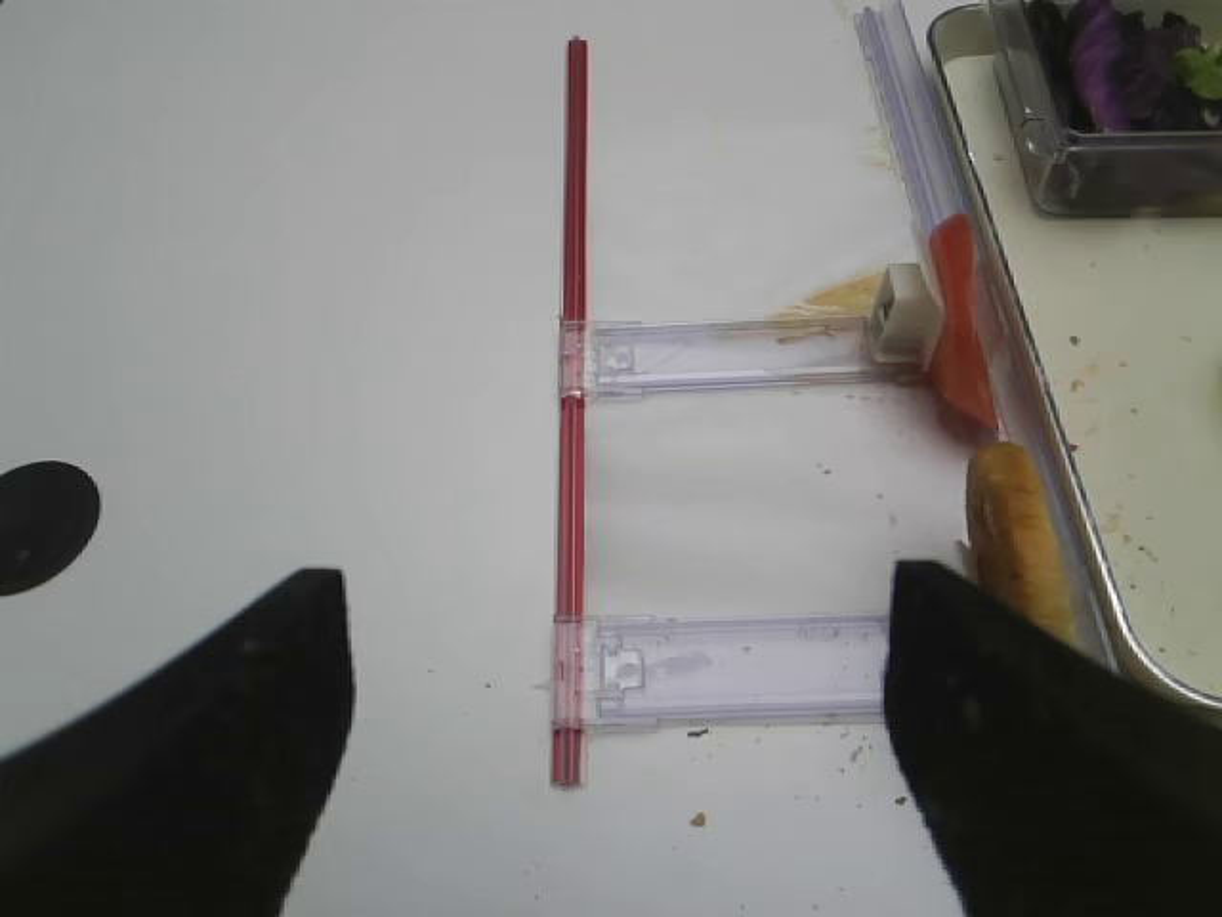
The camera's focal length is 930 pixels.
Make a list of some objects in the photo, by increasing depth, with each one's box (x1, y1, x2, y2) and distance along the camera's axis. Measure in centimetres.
- red rod: [552, 38, 588, 787]; 32.0 cm
- clear plastic rail: [554, 617, 888, 730]; 33.4 cm
- red plastic piece: [930, 214, 999, 432]; 36.1 cm
- black round disc: [0, 460, 101, 596]; 38.6 cm
- clear plastic rail: [561, 315, 920, 397]; 41.0 cm
- clear plastic container: [987, 0, 1222, 216]; 41.5 cm
- metal tray: [928, 4, 1222, 714]; 49.1 cm

